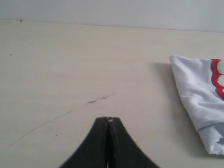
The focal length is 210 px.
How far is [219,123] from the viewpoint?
32.4 centimetres

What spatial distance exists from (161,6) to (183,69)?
277mm

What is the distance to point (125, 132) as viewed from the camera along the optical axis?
98 mm

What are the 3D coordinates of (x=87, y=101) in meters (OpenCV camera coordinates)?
(-0.044, 0.031, 0.385)

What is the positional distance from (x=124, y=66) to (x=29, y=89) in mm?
211

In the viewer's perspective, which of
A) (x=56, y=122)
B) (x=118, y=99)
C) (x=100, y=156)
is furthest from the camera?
(x=118, y=99)

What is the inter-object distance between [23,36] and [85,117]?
342mm

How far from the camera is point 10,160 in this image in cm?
28.3

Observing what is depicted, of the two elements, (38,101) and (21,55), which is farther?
(21,55)

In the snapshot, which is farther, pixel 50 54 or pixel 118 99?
pixel 50 54

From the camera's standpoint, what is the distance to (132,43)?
590 millimetres

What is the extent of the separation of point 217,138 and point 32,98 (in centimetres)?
30.5

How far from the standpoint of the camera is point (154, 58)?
20.85 inches

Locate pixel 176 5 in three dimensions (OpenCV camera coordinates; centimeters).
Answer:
(19.5, -23.8, 64.1)

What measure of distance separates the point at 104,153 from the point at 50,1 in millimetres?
616

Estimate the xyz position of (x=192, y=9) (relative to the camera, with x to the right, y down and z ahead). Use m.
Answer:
(0.244, -0.228, 0.652)

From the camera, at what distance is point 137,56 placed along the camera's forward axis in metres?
0.532

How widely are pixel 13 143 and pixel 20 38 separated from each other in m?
0.339

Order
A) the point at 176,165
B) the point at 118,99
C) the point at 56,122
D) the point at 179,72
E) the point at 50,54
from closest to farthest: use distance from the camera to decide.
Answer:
the point at 176,165
the point at 56,122
the point at 118,99
the point at 179,72
the point at 50,54

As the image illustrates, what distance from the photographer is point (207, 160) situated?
311 mm

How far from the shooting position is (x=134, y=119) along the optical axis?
35.9 cm

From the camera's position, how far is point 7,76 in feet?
1.385
